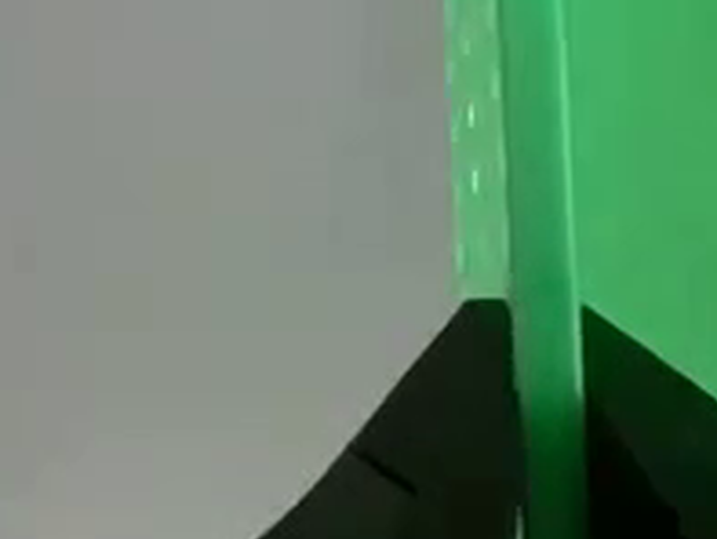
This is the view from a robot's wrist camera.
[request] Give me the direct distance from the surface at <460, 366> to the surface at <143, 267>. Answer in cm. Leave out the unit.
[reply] 14.0
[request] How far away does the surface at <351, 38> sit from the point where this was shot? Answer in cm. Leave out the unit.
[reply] 23.0
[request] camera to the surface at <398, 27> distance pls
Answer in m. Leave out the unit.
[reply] 0.232
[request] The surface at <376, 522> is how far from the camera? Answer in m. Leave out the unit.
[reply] 0.067
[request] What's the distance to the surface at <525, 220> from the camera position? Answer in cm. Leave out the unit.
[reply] 9.5
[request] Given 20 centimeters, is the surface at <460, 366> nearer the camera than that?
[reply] Yes.
